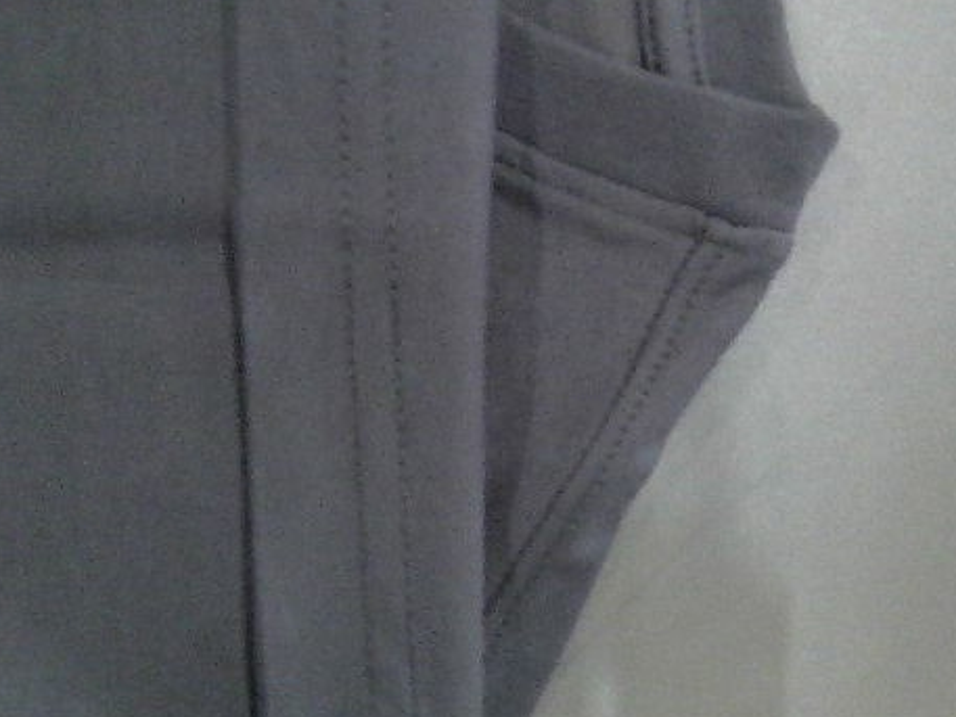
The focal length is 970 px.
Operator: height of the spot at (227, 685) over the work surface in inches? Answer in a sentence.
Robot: Its height is 0.0 in.
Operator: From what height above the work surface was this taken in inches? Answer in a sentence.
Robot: The camera is at 5.7 in.
